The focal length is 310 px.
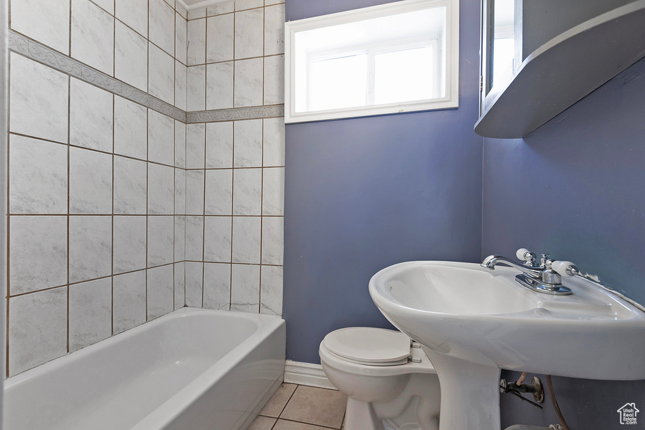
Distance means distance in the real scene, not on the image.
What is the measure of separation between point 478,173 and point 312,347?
126 cm

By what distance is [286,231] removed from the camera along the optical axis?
5.75 feet

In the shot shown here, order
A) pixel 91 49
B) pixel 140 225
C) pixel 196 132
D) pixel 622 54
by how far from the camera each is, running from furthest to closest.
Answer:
pixel 196 132 → pixel 140 225 → pixel 91 49 → pixel 622 54

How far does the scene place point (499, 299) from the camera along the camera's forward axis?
0.87 metres

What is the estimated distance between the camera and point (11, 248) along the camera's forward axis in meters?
1.11

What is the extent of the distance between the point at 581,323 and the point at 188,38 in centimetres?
232

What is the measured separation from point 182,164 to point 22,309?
1.06m

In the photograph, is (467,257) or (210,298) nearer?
(467,257)

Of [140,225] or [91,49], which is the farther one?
[140,225]

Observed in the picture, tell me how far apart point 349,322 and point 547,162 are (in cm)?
117

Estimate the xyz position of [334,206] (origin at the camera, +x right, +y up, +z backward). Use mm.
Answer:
(66, 48, -1672)

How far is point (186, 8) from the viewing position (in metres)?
1.94

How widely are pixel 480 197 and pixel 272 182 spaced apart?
110 centimetres

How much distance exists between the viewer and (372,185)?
1618 millimetres

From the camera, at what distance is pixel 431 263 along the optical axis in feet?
3.95

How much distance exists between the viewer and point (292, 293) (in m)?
1.75

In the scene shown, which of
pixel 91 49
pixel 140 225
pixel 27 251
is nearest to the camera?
pixel 27 251

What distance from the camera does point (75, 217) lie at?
4.30 feet

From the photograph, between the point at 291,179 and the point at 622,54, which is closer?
the point at 622,54

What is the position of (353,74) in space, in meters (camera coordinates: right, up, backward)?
(0.19, 0.85, -1.88)

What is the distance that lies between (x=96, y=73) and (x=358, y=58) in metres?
1.36

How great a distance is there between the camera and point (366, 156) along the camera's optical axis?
5.33ft

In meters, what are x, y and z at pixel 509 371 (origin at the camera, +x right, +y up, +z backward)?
(0.74, -0.62, -1.24)
